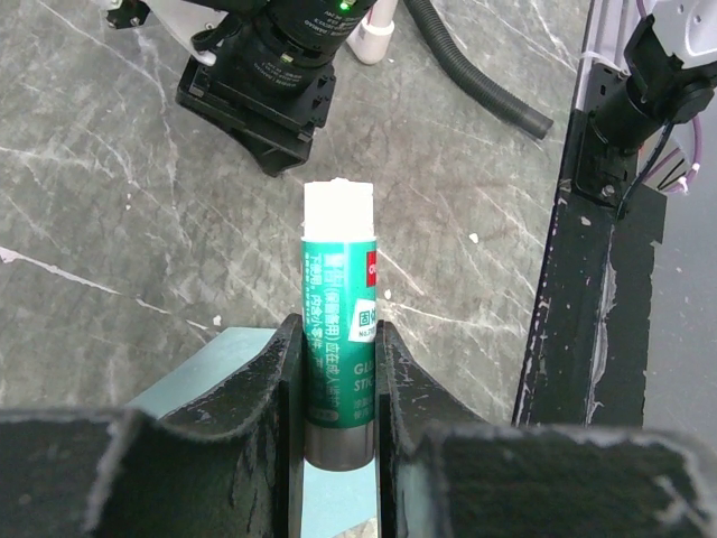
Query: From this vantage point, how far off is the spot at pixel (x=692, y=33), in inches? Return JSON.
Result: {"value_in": 15.3}
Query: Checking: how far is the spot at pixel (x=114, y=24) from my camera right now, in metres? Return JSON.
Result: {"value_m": 0.325}
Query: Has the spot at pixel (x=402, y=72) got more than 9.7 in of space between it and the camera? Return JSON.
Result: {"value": true}
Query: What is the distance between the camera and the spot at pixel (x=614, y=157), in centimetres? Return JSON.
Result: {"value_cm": 52.6}
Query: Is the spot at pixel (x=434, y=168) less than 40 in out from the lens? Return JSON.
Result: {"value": true}
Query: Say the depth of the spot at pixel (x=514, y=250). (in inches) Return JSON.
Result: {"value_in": 18.4}
